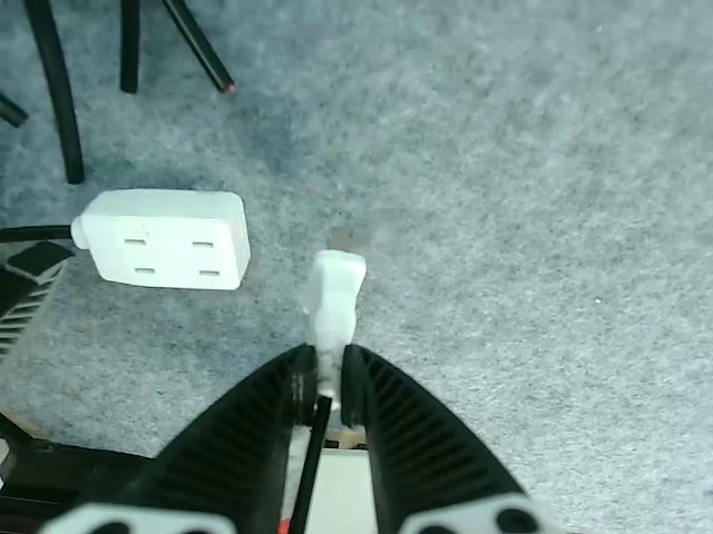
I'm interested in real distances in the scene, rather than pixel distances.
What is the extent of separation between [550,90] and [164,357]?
0.184 metres

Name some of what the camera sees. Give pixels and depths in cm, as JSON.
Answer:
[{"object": "white plug", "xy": [335, 290], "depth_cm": 13.4}]

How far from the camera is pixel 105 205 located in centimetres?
16.0

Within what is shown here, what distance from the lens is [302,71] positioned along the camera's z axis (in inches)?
5.70

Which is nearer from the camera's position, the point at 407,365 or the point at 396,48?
the point at 396,48

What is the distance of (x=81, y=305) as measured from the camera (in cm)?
20.3

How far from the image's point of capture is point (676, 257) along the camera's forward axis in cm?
18.3

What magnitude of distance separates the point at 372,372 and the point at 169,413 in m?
0.165

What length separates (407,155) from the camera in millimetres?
159

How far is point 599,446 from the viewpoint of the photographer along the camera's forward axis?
10.01 inches

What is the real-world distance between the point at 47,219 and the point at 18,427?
14.1 centimetres

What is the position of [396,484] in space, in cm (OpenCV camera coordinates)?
(0.5, 3.7, 8.6)

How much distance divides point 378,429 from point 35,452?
0.245m

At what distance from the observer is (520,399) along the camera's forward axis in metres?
0.234

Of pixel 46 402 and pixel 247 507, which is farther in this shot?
pixel 46 402

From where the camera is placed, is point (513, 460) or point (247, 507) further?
point (513, 460)

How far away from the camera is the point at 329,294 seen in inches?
5.24

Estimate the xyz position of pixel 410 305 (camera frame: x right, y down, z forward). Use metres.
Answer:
(0.017, 0.015, 0.199)
